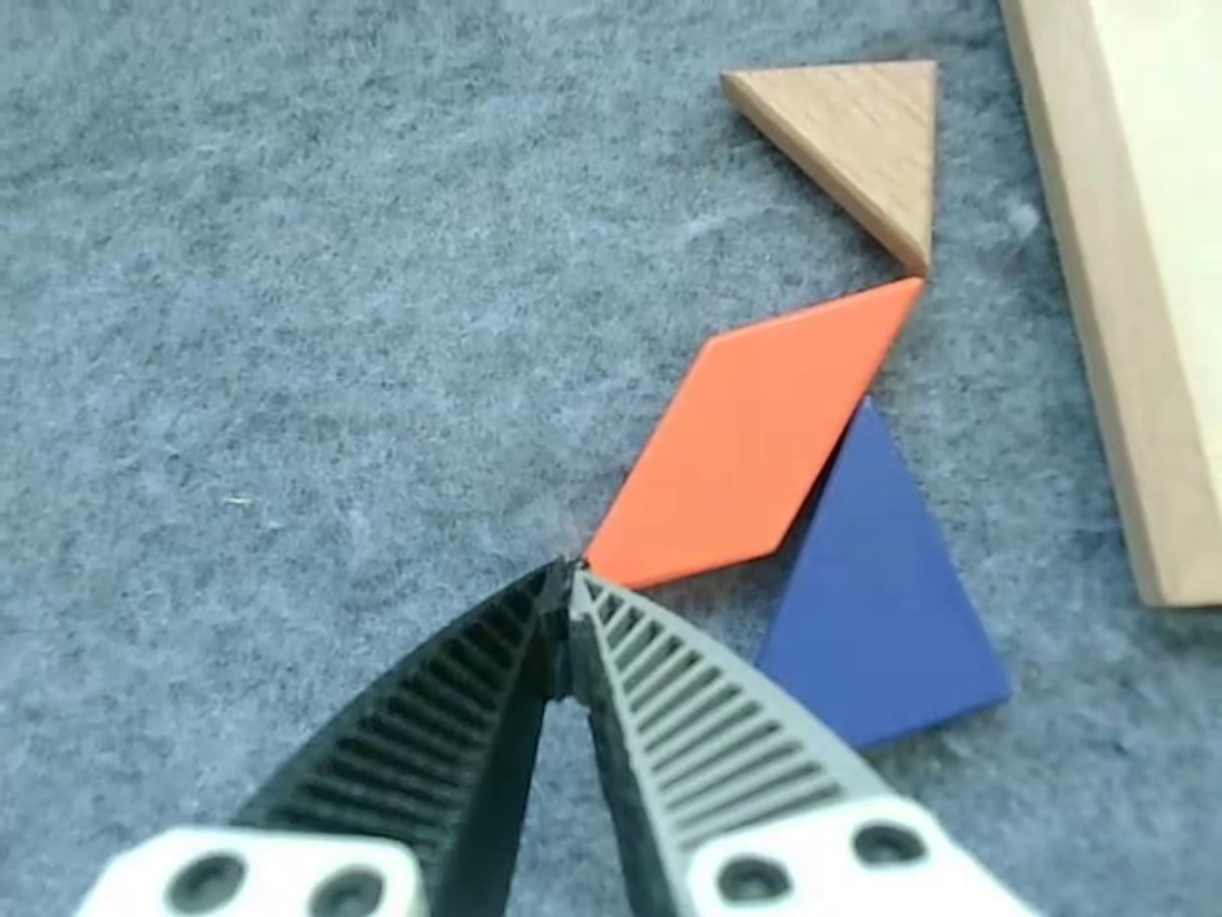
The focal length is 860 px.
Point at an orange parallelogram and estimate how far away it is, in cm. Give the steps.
Position in the image: (753, 436)
Edges: (680, 382), (825, 463)
Apparent span = √((825 − 680)² + (463 − 382)²) = 166 px
Actual span ≈ 2.6 cm
Distance = focal length × actual span / apparent span = 860 × 2.6 / 166 = 13.5 cm
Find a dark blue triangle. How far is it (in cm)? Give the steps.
Position in the image: (875, 575)
Edges: (770, 629), (944, 546)
Apparent span = √((944 − 770)² + (629 − 546)²) = 193 px
Actual span ≈ 2.8 cm
Distance = focal length × actual span / apparent span = 860 × 2.8 / 193 = 12.5 cm
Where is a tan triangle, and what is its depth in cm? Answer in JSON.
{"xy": [852, 121], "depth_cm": 13.7}
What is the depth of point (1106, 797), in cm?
12.3
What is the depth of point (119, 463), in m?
0.165
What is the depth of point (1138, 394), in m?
0.123
